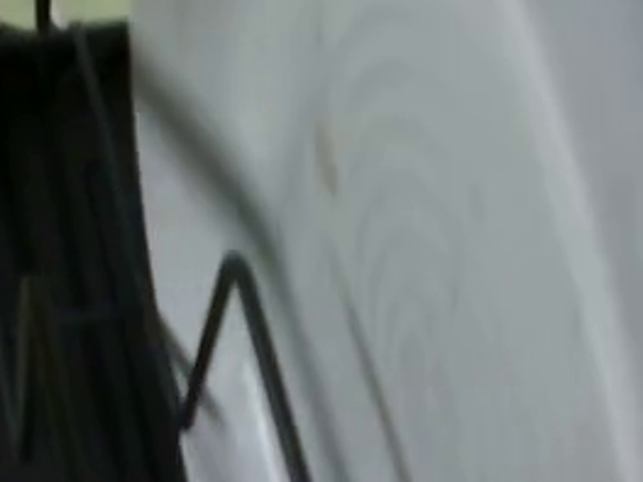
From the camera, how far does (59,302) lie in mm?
297

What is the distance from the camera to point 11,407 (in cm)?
27.8

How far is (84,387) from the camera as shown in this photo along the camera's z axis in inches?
11.26

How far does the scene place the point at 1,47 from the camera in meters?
0.312

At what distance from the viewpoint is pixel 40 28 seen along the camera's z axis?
1.060 feet
